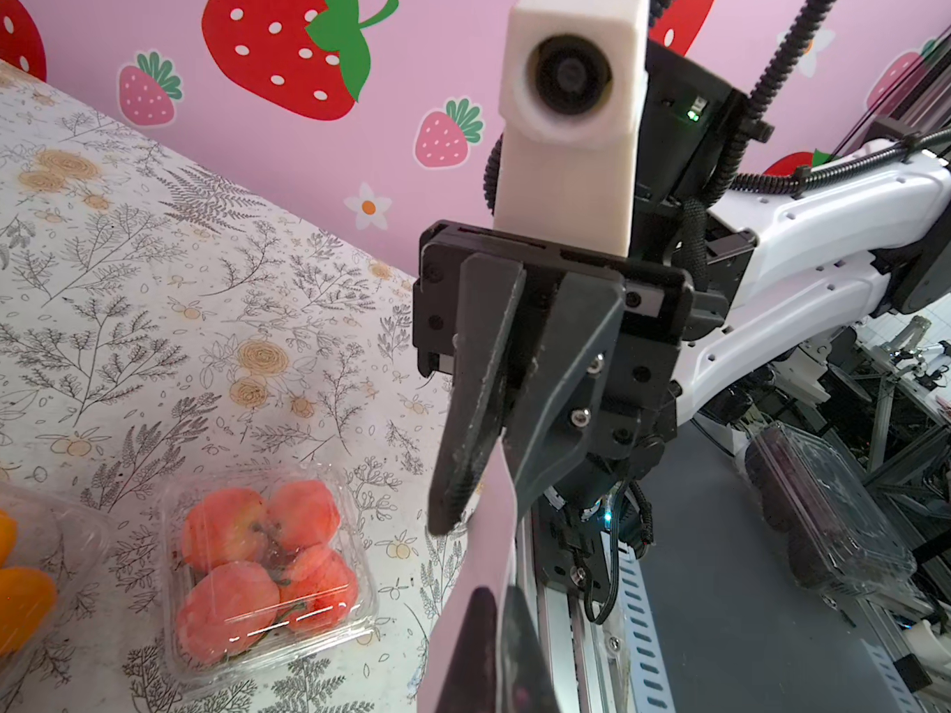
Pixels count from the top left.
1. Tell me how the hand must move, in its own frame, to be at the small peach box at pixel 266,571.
Left 12.0 centimetres, down 11.9 centimetres, forward 10.0 centimetres
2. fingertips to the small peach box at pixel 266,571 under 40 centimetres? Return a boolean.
True
